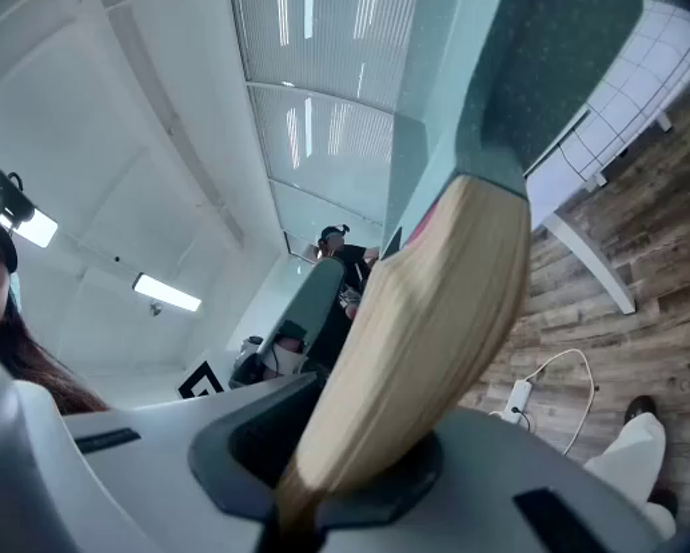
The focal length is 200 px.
- Estimate how far from the lens the spot at (144,238) is.
A: 0.50m
B: 1.15m
C: 1.75m
D: 0.76m
- C
- how far away is the spot at (228,174) from the camera in this shot
A: 4.77m
B: 1.01m
C: 2.19m
D: 10.38m
- C
- Checking: how far is the spot at (238,321) from my camera right now?
A: 7.46m
B: 3.60m
C: 1.74m
D: 0.84m
- B
- I'd like to know the distance between the spot at (228,174) and the spot at (171,326).
A: 4.27m
B: 2.58m
- B
